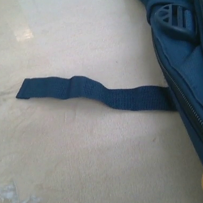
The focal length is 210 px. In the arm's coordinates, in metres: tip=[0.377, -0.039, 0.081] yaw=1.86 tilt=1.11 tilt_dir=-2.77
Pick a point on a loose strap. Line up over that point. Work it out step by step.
Loose strap: pixel (91, 92)
Where the gripper would land: (109, 201)
Offset right in the picture ≈ -0.012 m
Offset up in the picture ≈ 0.086 m
Picture right, in the arm's axes = (cos(yaw), sin(yaw)) = (cos(1.86), sin(1.86)) = (-0.285, 0.958)
Picture up, in the arm's axes = (-sin(yaw), cos(yaw)) = (-0.958, -0.285)
Move = offset right × picture right + offset up × picture up = -0.012 × (-0.285, 0.958) + 0.086 × (-0.958, -0.285) = (-0.079, -0.036) m
Target = tip + move = (0.377, -0.039) + (-0.079, -0.036) = (0.298, -0.075) m
Distance to move = √((-0.079)² + (-0.036)²) = 0.087 m
Lined up before the move (within 0.02 m)? 0.087 ≥ 0.02, so no
